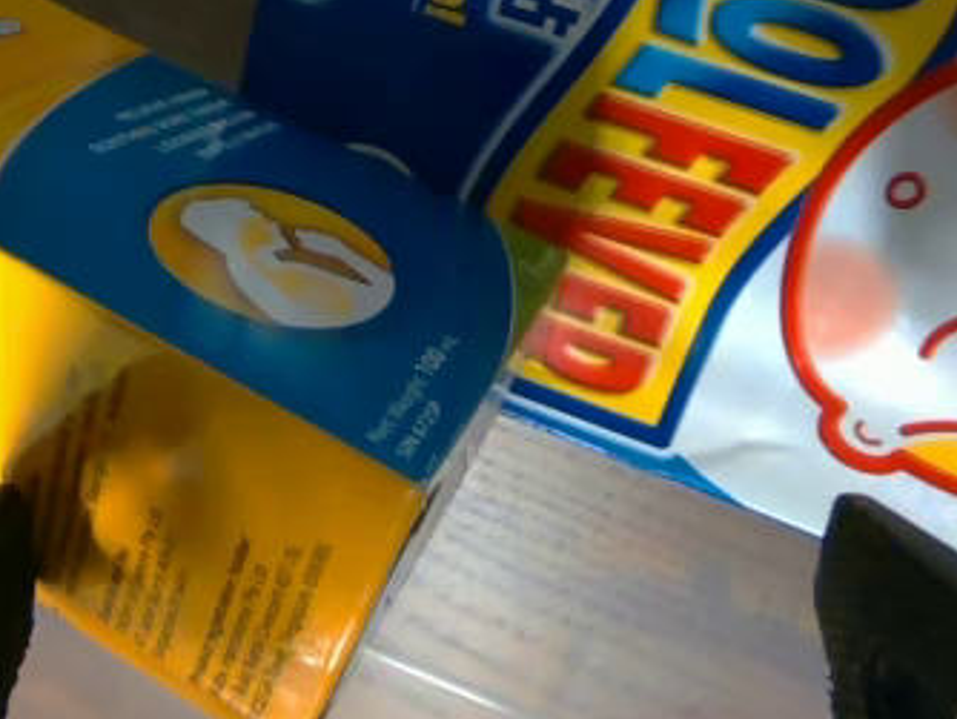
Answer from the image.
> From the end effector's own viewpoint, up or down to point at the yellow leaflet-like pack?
up
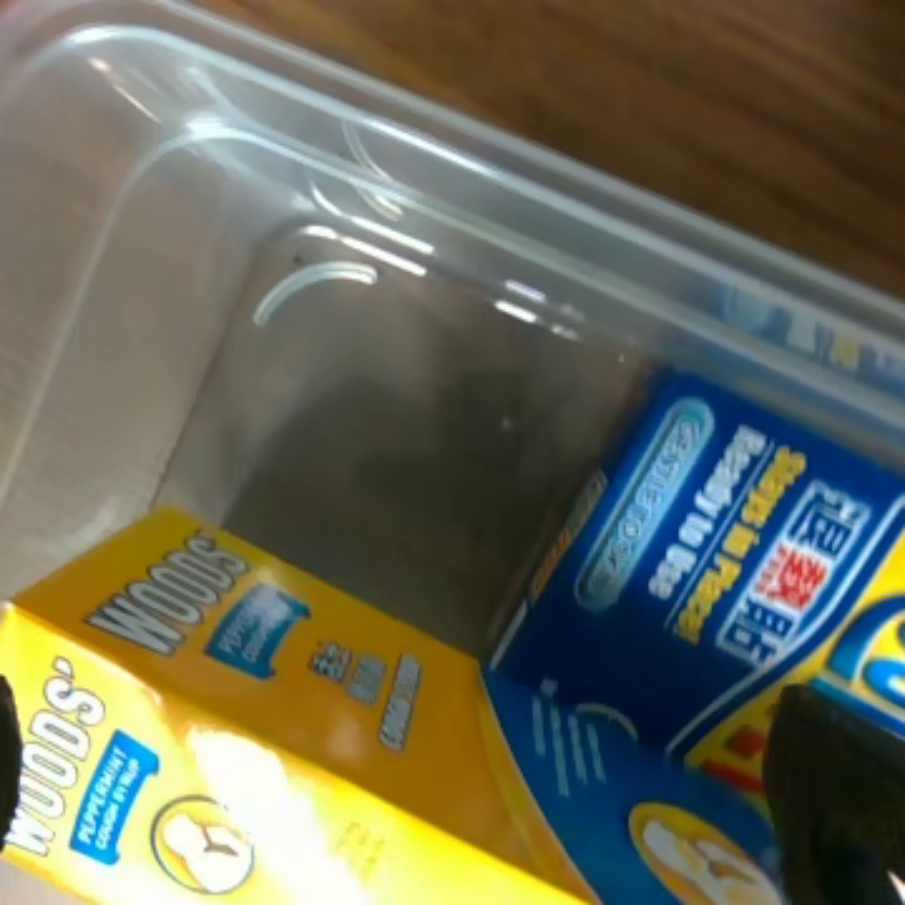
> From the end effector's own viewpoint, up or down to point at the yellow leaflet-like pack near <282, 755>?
down
